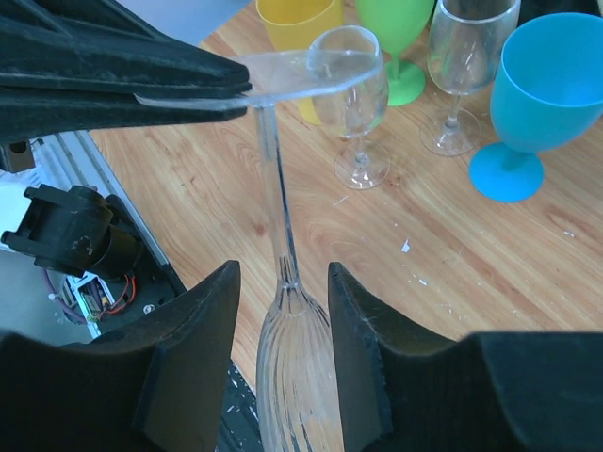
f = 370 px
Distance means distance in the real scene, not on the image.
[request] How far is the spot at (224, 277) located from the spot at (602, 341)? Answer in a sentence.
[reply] The distance separating the spot at (224, 277) and the spot at (602, 341) is roughly 102 mm.
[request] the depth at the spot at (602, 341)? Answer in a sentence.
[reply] Seen from the camera, the spot at (602, 341) lies at a depth of 34 mm.
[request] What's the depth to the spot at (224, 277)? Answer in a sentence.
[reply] Judging by eye, the spot at (224, 277) is 121 mm from the camera.
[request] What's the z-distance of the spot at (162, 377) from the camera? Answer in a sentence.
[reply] Measured from the camera, the spot at (162, 377) is 63 mm away.
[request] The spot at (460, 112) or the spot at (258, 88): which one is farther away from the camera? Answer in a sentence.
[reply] Of the spot at (460, 112) and the spot at (258, 88), the more remote from the camera is the spot at (460, 112).
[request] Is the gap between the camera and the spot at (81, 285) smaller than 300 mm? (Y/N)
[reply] N
